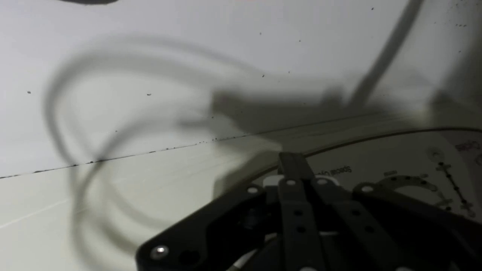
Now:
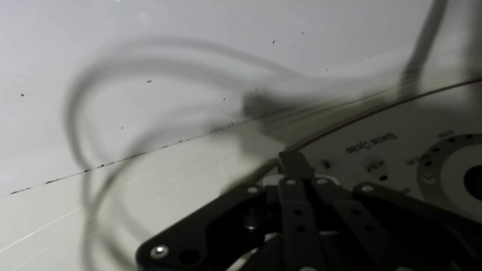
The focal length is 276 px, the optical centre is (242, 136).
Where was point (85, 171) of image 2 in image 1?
[72, 165]
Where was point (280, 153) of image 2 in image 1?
on the gripper
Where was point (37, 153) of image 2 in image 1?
[31, 144]
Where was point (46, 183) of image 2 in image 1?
[34, 172]
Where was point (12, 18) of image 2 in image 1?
[35, 26]
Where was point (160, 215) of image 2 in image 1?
[142, 215]
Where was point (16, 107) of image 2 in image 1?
[21, 102]
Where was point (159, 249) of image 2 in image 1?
on the gripper
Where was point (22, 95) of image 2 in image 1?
[29, 92]
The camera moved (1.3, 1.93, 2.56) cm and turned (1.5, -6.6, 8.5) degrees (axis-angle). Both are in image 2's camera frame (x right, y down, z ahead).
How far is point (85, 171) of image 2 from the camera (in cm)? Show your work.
In image 1: (72, 165)
Lens distortion: small
Without the rotation = (72, 165) rotated by (-1.5, 6.6, -8.5) degrees = (119, 192)
Disparity in x = 119 - 85 = 34 px
Pixels from centre = 119 - 242 = -123 px
Depth = (focal length · move right - pixels from centre · move ahead) / disparity = (276 · 1.3 - (-123) · 2.56) / 34 = (358.8 - (-314.88)) / 34 = 673.68 / 34 = 19.8 cm
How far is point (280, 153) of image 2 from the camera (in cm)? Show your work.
In image 1: it moves with the camera, so can't triangulate
Depth by eye ≈ 16.6 cm
